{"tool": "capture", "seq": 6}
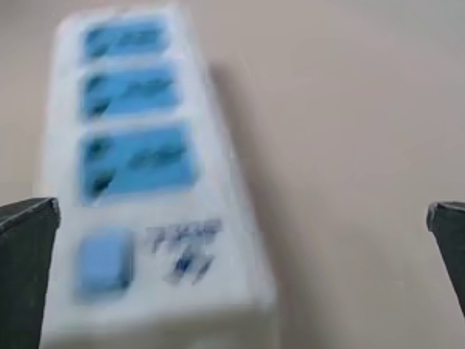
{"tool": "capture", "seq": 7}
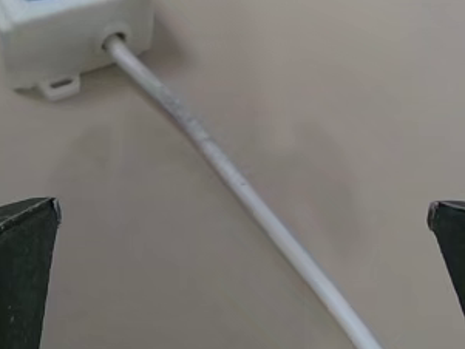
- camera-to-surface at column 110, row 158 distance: 22.4 cm
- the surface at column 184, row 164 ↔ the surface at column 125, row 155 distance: 2.2 cm
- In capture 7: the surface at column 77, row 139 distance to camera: 22.6 cm
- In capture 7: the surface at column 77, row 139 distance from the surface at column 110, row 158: 1.5 cm
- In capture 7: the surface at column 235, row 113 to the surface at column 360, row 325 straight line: 9.6 cm
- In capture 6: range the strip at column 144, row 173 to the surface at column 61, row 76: 6.8 cm
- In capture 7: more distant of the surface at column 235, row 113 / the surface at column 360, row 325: the surface at column 235, row 113
